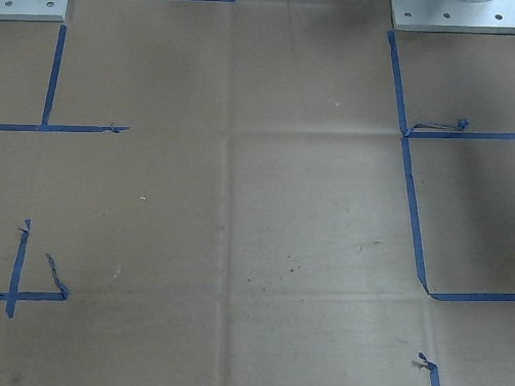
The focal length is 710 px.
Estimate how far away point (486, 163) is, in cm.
96.6
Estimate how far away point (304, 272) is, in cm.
87.4
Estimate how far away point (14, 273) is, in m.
0.86
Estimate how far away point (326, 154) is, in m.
0.96
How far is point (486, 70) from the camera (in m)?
1.05
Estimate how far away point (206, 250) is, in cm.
88.2
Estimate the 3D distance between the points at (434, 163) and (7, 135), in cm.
57.3
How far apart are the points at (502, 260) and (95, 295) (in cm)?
50.3
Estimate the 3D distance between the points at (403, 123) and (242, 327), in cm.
36.9
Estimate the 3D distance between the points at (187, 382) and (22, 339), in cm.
20.0
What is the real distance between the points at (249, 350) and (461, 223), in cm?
31.8
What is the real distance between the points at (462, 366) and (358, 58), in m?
0.46
